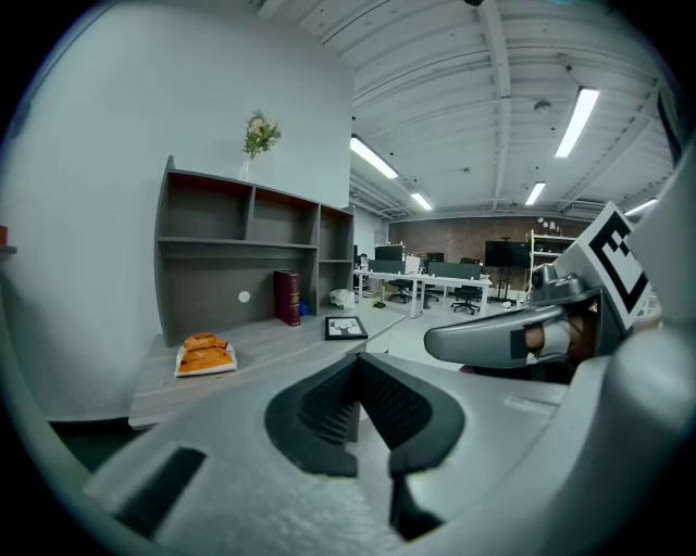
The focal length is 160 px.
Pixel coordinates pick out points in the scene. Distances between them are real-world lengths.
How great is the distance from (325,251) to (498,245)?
16.869 feet

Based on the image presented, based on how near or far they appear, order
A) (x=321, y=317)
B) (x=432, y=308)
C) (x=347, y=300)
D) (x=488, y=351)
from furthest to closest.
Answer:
(x=432, y=308) → (x=347, y=300) → (x=321, y=317) → (x=488, y=351)

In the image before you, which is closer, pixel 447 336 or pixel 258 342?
pixel 447 336

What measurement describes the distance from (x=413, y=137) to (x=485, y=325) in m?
3.037

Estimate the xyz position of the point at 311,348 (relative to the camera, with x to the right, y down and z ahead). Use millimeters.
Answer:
(-131, 226, 482)

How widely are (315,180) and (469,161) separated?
10.476 ft

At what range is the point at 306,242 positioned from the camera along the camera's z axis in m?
0.805

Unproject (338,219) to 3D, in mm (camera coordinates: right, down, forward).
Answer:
(-91, -355, 995)

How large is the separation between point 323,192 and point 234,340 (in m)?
0.864

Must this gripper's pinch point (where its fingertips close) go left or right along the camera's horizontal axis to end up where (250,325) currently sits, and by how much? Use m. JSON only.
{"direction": "left", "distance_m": 0.438}

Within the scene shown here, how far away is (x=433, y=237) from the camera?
16.845ft

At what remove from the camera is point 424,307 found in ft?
11.482

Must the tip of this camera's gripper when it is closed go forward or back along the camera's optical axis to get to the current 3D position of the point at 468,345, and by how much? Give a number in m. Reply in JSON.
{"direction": "back", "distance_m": 0.019}

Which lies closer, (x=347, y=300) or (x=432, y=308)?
(x=347, y=300)

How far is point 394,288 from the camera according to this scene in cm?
432.3

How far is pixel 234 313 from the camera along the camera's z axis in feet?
1.955

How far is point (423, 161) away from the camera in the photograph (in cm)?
260.7

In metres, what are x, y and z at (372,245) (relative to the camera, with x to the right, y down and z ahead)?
(0.625, -0.987, 5.249)

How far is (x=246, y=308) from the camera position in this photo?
0.636 meters

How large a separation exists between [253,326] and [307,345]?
0.281m

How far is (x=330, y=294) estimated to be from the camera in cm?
95.7

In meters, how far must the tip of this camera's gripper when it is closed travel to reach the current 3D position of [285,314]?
0.633

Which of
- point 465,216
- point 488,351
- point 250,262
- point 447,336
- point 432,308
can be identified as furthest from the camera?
point 465,216

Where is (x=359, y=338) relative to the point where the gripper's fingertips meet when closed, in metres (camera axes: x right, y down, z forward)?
(0.014, 0.167, 0.448)

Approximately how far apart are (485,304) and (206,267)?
9.909ft

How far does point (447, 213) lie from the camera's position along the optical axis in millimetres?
4786

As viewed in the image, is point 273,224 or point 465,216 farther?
point 465,216
